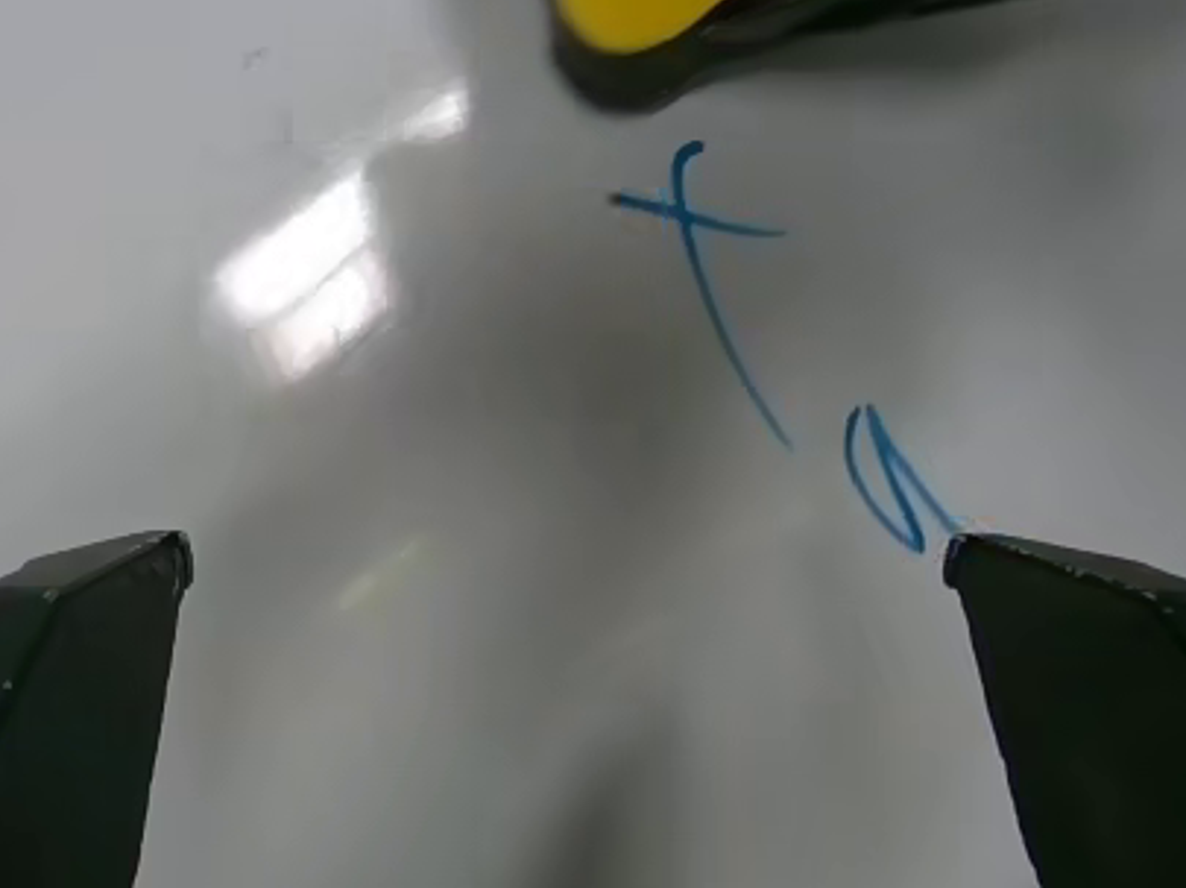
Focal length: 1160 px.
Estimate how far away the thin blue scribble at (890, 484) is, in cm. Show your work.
Real size ≈ 2.0 cm
Edges: (847, 424), (924, 531)
Size in pixels = sqrt((924 - 847)^2 + (531 - 424)^2) = 132 px
Distance = focal length * real size / size in pixels = 1160 * 2.0 / 132 = 17.6 cm
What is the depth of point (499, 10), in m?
0.166
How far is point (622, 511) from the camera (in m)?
0.159
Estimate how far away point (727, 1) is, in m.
0.134
